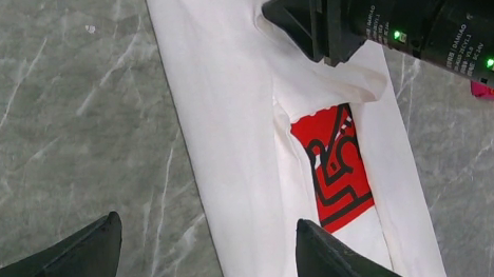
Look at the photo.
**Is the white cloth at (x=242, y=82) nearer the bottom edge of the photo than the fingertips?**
No.

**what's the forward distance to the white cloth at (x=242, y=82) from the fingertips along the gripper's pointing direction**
Roughly 22.1cm.

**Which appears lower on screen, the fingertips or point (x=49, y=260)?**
Point (x=49, y=260) is lower in the shot.

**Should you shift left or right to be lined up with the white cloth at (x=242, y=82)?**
My answer: right.

